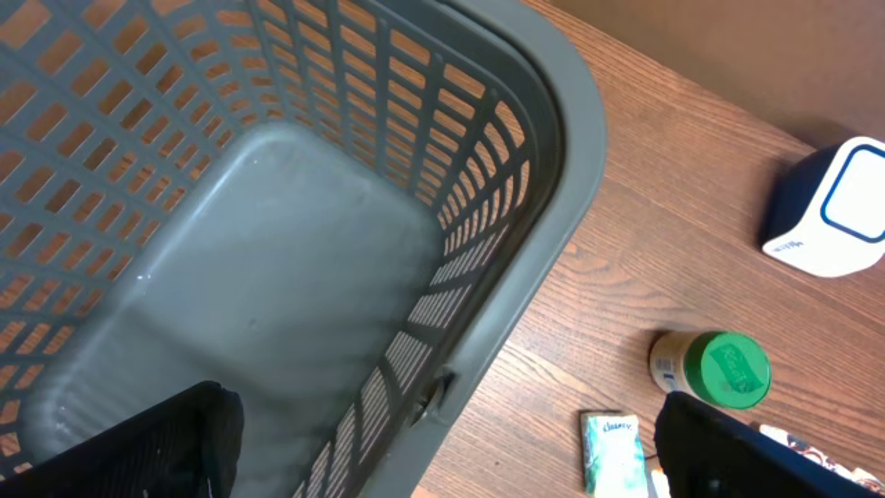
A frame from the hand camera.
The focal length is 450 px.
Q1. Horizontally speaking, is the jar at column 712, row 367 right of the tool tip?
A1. yes

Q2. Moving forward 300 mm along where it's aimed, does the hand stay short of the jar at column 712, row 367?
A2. no

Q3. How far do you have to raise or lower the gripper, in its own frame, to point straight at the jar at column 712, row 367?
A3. down by 187 mm

